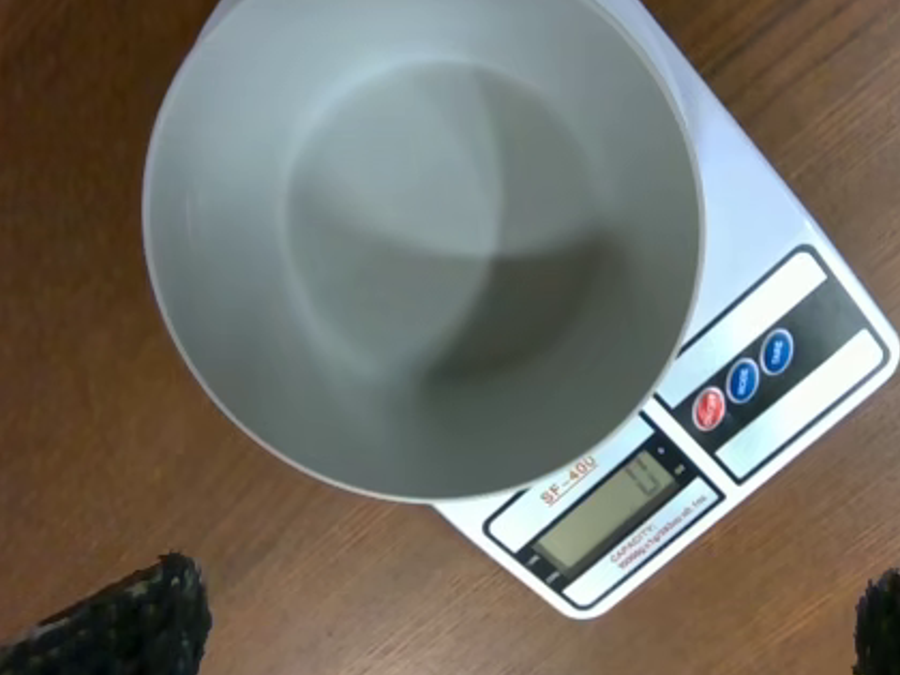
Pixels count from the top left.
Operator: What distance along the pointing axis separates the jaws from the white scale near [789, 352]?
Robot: ~13.6 centimetres
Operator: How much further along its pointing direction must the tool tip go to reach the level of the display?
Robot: ~12.6 centimetres
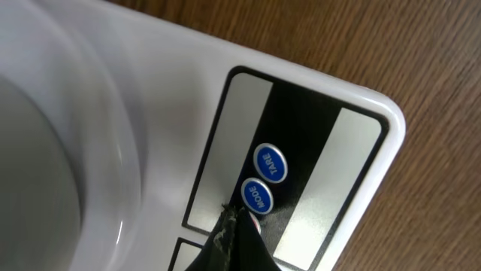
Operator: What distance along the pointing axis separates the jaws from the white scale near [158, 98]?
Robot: ~1.7 centimetres
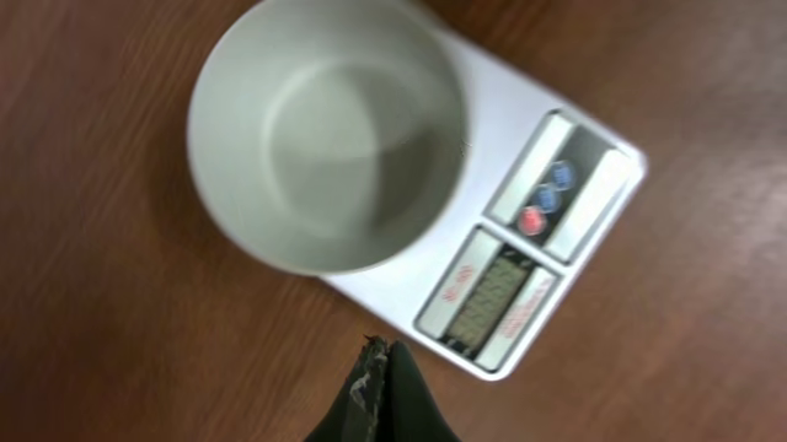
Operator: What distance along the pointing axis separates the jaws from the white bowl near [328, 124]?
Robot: ~13.8 centimetres
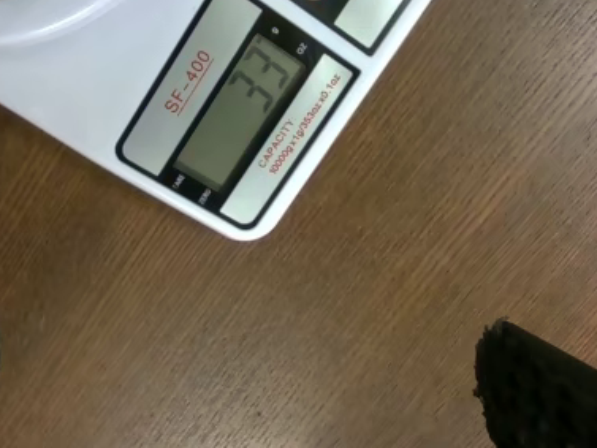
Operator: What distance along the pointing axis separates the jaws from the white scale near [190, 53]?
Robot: ~9.4 centimetres
